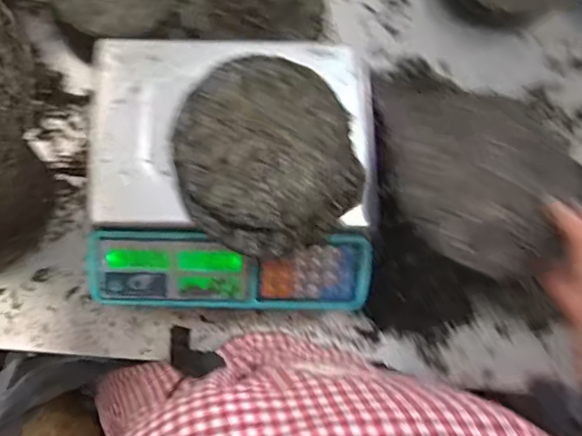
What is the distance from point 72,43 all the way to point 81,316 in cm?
39.5

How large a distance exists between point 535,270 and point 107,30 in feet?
2.006

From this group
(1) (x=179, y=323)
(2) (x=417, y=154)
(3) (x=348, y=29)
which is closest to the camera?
(2) (x=417, y=154)

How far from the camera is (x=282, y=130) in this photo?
0.590 metres

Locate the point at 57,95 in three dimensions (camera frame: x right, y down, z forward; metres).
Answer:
(-0.351, -0.184, 0.740)

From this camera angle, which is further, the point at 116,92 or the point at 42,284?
the point at 42,284

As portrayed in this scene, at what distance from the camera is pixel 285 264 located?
0.633 m

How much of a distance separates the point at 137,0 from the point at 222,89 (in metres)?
0.264

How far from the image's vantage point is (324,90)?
1.992 feet

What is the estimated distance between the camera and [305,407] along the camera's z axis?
304mm

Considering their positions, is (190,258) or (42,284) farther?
(42,284)

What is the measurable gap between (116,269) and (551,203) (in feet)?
1.544

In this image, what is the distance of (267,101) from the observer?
0.594 m

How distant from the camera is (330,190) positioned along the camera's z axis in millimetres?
590

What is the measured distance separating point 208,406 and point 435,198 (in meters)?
0.350

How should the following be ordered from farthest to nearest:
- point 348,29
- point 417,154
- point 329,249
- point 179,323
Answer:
point 348,29
point 179,323
point 329,249
point 417,154

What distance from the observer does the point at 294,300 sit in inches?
25.79

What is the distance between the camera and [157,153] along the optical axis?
0.578 metres

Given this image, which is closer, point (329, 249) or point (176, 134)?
point (176, 134)

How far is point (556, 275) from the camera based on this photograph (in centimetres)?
56.0

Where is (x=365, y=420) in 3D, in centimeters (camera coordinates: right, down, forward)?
(3.5, 10.3, 29.5)

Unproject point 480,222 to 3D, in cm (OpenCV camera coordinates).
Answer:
(18.4, 0.1, 57.1)

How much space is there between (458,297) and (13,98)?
616 mm
